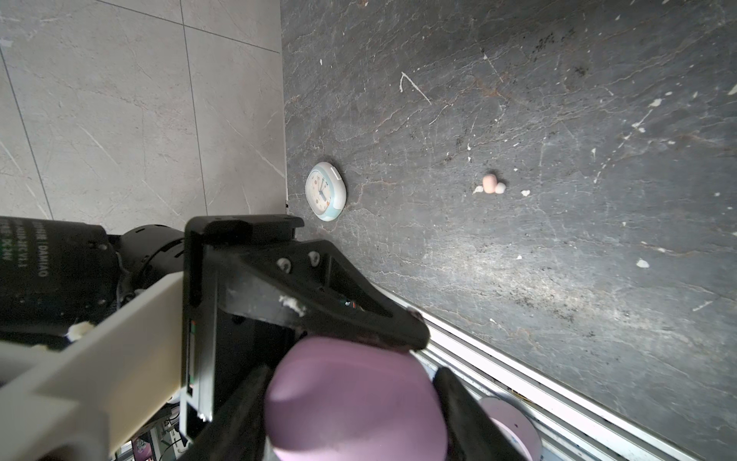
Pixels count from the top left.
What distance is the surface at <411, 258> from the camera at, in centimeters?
42.7 centimeters
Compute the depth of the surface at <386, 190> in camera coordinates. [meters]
0.439 meters
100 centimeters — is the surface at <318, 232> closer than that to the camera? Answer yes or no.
yes
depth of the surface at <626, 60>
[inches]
8.8 inches
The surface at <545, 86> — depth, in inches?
10.4 inches
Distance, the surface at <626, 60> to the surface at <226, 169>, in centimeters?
69.6 centimeters
